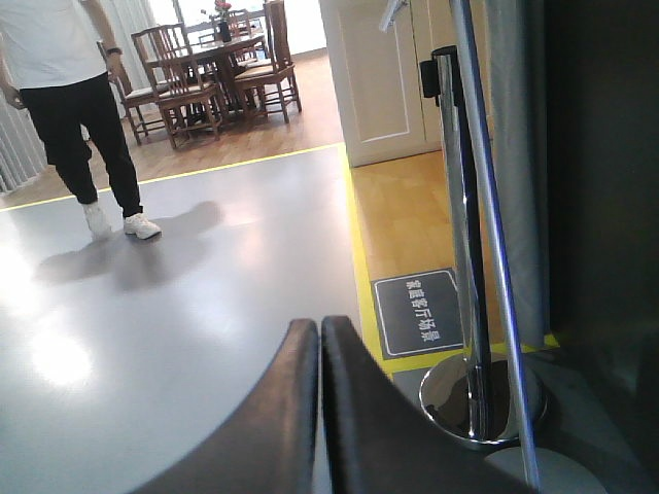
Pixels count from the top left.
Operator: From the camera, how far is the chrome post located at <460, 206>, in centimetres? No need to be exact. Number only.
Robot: 103
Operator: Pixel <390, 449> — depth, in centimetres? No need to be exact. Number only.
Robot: 7
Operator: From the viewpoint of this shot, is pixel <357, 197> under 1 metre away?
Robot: no
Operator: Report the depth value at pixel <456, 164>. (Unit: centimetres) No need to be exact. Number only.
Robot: 100
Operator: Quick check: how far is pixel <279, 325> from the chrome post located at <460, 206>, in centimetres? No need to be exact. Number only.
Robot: 84
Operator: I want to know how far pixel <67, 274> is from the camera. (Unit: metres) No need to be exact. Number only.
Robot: 2.43
